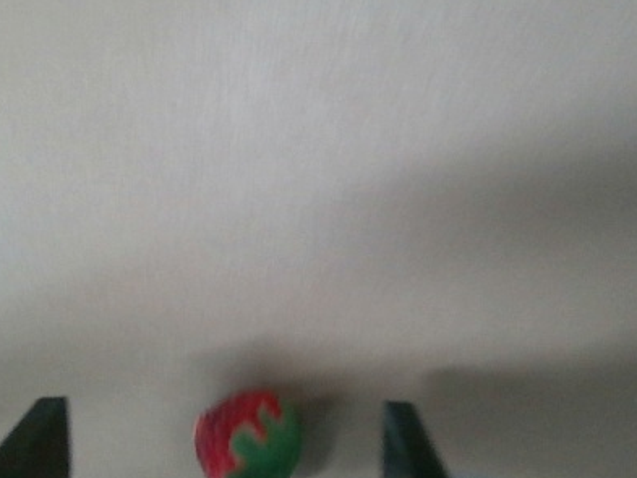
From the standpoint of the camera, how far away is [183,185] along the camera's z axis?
0.654 feet

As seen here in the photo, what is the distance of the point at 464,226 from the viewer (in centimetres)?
17.9

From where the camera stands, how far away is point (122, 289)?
213 millimetres

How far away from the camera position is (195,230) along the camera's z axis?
20.1cm

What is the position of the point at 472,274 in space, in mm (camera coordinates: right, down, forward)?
(43, 10, 181)

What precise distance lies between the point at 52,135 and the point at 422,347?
14.1 cm

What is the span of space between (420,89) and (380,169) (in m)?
0.025

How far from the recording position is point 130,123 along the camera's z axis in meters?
0.200

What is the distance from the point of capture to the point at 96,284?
0.215 meters

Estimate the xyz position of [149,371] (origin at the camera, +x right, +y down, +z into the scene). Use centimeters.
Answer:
(-5.8, 4.6, 21.6)

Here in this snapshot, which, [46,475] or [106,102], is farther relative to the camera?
[106,102]

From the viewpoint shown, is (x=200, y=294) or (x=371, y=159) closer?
(x=371, y=159)

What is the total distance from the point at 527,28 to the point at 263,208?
0.090m

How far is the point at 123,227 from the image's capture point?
0.682ft

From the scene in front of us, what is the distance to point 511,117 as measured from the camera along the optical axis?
17.1 cm

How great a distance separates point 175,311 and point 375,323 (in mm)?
67

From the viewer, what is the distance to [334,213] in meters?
0.188

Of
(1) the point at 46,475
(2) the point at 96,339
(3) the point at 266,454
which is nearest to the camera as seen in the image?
(1) the point at 46,475

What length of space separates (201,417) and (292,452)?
0.032 metres

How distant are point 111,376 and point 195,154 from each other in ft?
0.283

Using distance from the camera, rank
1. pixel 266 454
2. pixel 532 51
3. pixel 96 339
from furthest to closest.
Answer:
1. pixel 96 339
2. pixel 266 454
3. pixel 532 51

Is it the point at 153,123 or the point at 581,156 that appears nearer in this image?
the point at 581,156

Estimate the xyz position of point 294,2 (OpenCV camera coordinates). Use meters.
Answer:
(-0.007, -0.069, 0.179)
